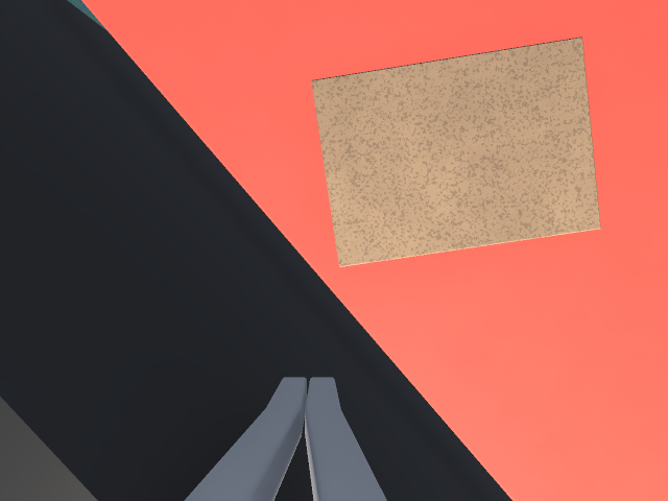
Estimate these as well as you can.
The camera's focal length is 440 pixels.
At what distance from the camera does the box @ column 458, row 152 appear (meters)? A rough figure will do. It's 0.31 m away.
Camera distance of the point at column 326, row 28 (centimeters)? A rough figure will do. The depth is 34 cm.
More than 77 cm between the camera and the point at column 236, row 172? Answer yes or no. no
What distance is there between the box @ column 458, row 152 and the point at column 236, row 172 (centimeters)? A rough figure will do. About 17 cm.
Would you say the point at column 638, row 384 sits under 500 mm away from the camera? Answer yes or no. yes
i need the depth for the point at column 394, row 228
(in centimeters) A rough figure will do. I'd say 32 cm.
